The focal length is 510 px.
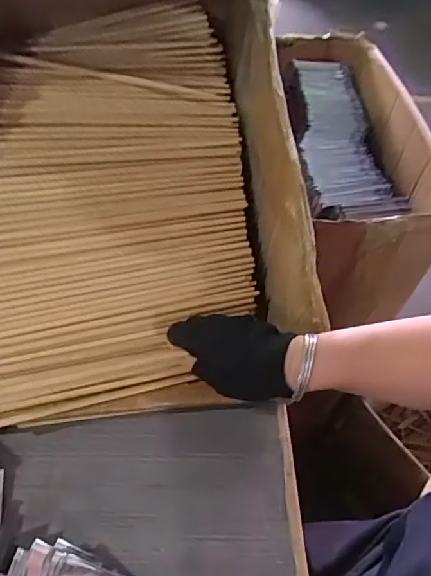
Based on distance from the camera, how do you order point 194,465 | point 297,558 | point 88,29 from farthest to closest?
point 88,29 > point 194,465 > point 297,558

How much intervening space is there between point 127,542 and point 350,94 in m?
0.930

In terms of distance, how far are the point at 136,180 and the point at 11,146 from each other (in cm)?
13.8

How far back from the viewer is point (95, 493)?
1.530 feet

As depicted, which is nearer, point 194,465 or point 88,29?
point 194,465

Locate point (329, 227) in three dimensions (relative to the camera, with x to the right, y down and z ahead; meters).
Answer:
(0.149, -0.076, 0.699)

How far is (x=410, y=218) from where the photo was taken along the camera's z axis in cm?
71.6

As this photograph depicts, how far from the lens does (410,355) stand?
0.437m

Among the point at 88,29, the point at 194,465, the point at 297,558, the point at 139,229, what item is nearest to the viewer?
the point at 297,558

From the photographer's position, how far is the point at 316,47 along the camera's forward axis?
1067mm

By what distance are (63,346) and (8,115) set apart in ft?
0.890

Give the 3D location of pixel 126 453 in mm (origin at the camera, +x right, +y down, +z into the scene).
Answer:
(-92, 170, 500)

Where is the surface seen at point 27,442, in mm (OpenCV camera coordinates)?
(-194, 160, 499)

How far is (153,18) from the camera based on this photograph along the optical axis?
680 mm

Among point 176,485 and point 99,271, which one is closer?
point 176,485

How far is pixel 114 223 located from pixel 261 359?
223 millimetres

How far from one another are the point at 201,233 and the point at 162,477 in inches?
10.40

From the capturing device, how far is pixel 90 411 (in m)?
0.506

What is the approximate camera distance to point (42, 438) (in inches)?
19.84

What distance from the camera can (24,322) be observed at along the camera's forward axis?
0.505 metres

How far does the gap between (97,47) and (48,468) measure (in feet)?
1.627

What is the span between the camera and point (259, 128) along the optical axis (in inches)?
23.90

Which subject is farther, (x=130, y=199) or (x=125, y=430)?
(x=130, y=199)
